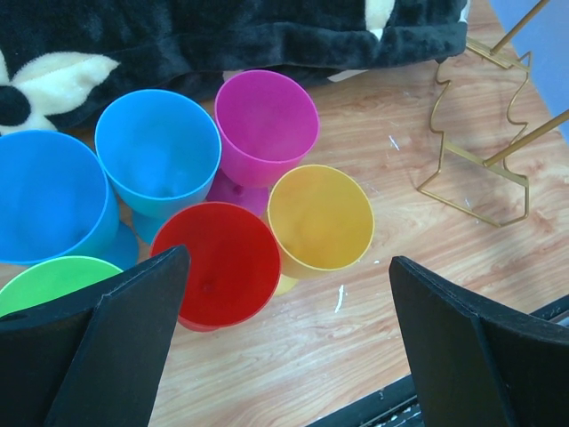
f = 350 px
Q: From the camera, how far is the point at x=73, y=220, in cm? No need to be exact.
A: It's roughly 29 centimetres from the lens.
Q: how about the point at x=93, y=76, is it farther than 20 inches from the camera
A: no
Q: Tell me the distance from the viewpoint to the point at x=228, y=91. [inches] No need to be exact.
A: Estimated at 11 inches.
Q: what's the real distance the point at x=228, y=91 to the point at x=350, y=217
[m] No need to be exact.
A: Approximately 0.14 metres.
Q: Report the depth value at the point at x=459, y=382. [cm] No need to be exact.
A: Approximately 9 centimetres.
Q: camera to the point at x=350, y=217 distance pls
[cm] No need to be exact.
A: Close to 29 centimetres.
